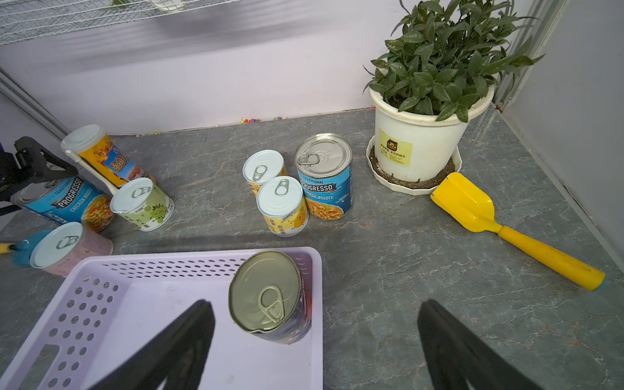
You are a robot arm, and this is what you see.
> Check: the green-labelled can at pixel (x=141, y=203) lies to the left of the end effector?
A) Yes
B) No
A
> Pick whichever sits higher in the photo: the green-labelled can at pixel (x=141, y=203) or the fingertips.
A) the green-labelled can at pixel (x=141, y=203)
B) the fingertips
A
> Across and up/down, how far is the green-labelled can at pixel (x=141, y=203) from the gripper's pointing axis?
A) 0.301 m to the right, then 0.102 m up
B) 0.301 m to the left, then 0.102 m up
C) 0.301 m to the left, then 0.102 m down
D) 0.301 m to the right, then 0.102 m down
C
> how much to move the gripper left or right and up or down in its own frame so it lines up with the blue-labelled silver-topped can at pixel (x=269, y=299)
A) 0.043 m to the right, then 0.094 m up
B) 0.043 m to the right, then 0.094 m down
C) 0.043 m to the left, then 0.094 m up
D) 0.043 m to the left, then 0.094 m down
D
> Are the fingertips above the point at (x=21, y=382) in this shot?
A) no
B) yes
B
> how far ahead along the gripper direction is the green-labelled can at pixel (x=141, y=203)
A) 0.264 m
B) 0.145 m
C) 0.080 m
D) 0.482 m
A
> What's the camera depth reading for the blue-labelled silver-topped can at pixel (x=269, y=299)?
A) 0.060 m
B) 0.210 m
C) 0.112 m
B
